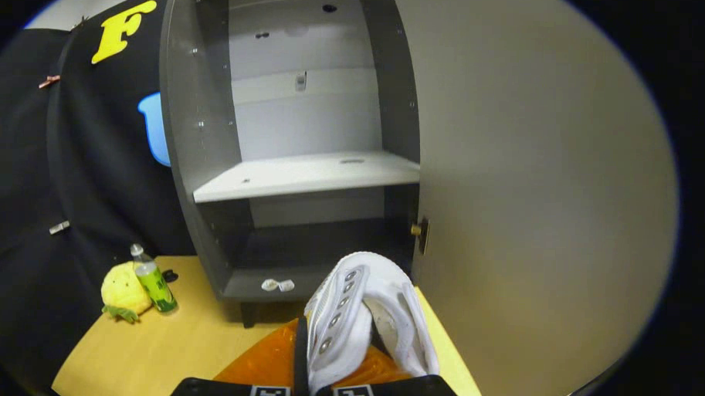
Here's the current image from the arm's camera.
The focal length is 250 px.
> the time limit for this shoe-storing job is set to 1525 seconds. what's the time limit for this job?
the time limit is 1525 seconds.
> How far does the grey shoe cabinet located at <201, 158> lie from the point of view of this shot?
337 mm
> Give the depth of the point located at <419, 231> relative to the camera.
404 mm
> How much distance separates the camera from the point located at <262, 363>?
79 mm
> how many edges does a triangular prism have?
a triangular prism has nine edges.
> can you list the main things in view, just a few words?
open cabinet, white shoe, bottle, yellow plush-like item, yellow letter f
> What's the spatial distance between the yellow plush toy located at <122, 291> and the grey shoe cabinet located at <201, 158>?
406 mm
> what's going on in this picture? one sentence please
a gripper with orange fingers is holding a white shoe in front of an open grey cabinet, with a bottle and a yellow fruit-like thing off to the left.
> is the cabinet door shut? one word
no
